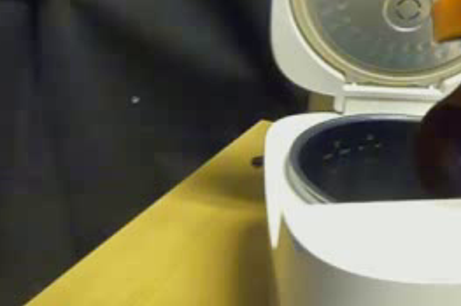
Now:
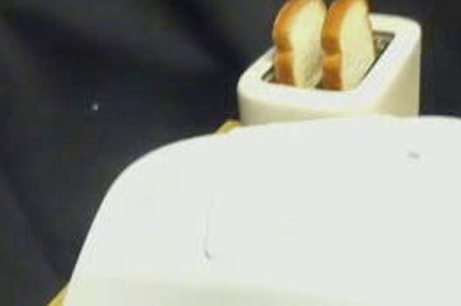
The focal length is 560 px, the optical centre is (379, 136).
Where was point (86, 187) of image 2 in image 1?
[116, 171]
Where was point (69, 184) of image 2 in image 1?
[102, 164]
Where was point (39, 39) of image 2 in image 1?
[103, 30]
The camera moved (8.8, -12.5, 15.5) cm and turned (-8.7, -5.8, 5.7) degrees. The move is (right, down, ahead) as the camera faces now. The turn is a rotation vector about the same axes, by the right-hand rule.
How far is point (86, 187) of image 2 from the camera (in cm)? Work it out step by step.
Same point in image 1: (116, 171)
Lens distortion: too large to triangulate
Depth by eye ≈ 78.9 cm
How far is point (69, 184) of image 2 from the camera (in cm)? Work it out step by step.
Same point in image 1: (102, 164)
Lens distortion: too large to triangulate
Depth by eye ≈ 77.6 cm
